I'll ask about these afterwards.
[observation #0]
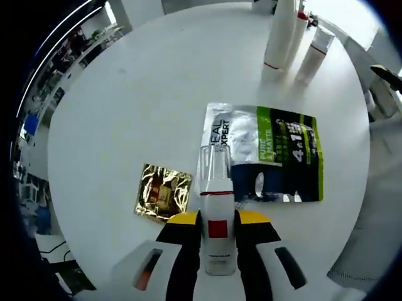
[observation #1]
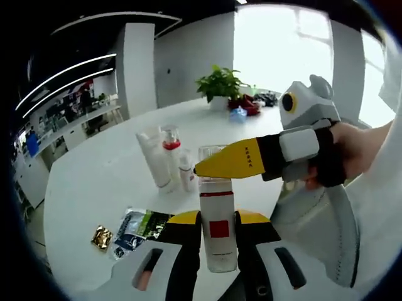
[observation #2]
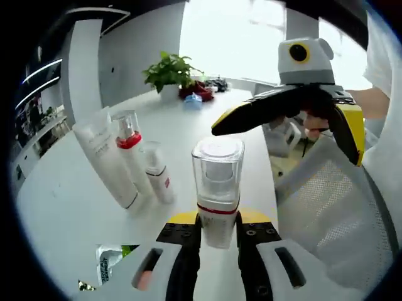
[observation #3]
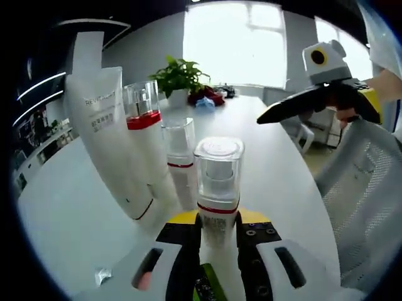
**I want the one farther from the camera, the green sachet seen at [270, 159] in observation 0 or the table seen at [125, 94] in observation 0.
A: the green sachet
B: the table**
B

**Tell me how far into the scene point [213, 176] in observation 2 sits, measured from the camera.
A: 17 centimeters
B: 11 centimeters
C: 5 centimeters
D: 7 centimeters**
D

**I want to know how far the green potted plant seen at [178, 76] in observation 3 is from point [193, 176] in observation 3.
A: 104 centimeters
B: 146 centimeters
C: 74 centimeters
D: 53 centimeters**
C

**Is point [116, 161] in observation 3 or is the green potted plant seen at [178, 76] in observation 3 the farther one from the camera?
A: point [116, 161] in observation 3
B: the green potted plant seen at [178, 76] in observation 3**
B

